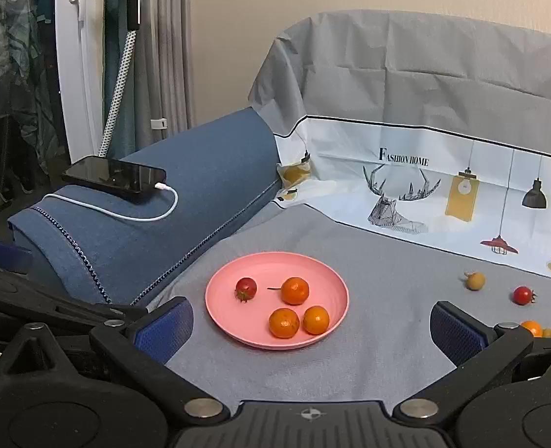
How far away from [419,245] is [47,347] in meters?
0.663

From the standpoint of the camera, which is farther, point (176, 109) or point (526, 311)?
point (176, 109)

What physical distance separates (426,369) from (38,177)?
221.1 centimetres

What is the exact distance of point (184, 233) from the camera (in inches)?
21.61

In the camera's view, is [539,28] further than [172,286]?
Yes

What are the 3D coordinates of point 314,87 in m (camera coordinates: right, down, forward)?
(0.086, -0.318, 0.810)

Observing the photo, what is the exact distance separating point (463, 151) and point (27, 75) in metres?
1.801

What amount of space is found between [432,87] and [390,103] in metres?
0.103

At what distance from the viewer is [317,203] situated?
0.779 metres

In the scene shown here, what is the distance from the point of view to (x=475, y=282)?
0.522m

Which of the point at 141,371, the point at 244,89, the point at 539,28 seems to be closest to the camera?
the point at 141,371

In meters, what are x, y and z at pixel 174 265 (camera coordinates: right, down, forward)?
(-0.153, 0.062, 0.540)

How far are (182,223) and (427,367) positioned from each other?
1.308ft

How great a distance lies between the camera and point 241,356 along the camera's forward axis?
435mm

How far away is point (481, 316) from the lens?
1.565 ft

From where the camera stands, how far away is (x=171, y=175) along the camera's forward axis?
55.7 cm

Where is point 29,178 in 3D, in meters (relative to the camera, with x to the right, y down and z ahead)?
(-1.521, -0.265, 1.872)

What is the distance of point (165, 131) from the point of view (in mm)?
1006

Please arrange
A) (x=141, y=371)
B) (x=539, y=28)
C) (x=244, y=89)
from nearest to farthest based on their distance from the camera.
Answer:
(x=141, y=371) < (x=539, y=28) < (x=244, y=89)

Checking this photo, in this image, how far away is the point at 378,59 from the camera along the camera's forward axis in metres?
0.744

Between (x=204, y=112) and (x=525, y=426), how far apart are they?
131.6 centimetres

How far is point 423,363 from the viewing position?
41.4 centimetres

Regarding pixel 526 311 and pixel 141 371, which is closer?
pixel 141 371
